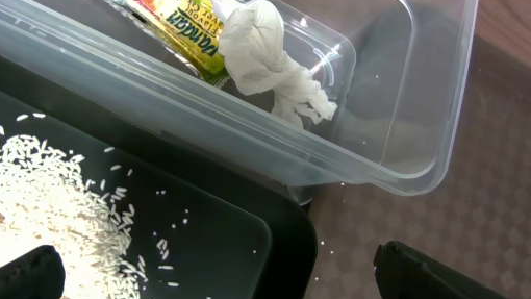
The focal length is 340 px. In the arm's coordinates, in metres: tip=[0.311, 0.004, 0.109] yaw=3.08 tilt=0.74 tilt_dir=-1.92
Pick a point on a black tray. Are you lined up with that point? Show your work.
Black tray: at (243, 247)
Spot straight below the gripper: (165, 243)
Offset right in the image ≈ 0.049 m
Offset up in the image ≈ -0.002 m
Image right, in the arm's axes = (cos(yaw), sin(yaw)) = (cos(3.08), sin(3.08)) = (-0.998, 0.062)
Image up, in the arm's axes = (-sin(yaw), cos(yaw)) = (-0.062, -0.998)
Move = offset right * image right + offset up * image up = 0.049 * (-0.998, 0.062) + (-0.002) * (-0.062, -0.998) = (-0.049, 0.005) m
New position = tip + move = (0.311, 0.004) + (-0.049, 0.005) = (0.262, 0.009) m
Distance to move = sqrt((-0.049)^2 + 0.005^2) = 0.049 m
Lined up (within 0.02 m)? 0.049 >= 0.02, so no
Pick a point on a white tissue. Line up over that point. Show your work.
White tissue: at (261, 68)
Spot straight below the gripper: (165, 243)
Offset right in the image ≈ 0.044 m
Offset up in the image ≈ 0.098 m
Image right, in the arm's axes = (cos(yaw), sin(yaw)) = (cos(3.08), sin(3.08)) = (-0.998, 0.062)
Image up, in the arm's axes = (-sin(yaw), cos(yaw)) = (-0.062, -0.998)
Move = offset right * image right + offset up * image up = 0.044 * (-0.998, 0.062) + 0.098 * (-0.062, -0.998) = (-0.050, -0.095) m
New position = tip + move = (0.311, 0.004) + (-0.050, -0.095) = (0.261, -0.091) m
Distance to move = sqrt((-0.050)^2 + (-0.095)^2) = 0.107 m
Lined up before the move (within 0.02 m)? 0.107 >= 0.02, so no
